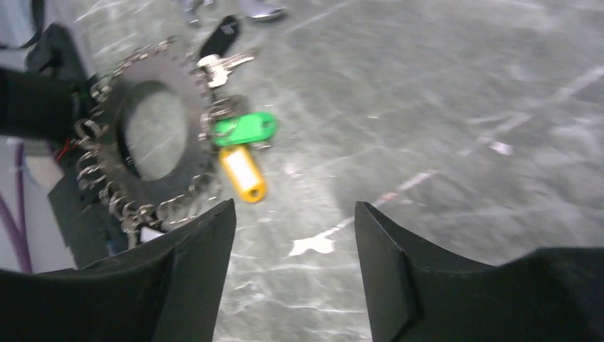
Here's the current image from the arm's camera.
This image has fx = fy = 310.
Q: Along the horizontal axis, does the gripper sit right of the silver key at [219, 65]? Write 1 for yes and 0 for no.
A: 1
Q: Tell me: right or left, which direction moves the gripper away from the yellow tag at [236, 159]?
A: right
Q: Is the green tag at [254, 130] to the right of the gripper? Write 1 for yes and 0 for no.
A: 0
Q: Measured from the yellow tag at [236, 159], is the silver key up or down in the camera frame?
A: up
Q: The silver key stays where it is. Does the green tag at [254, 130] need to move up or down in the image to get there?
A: up
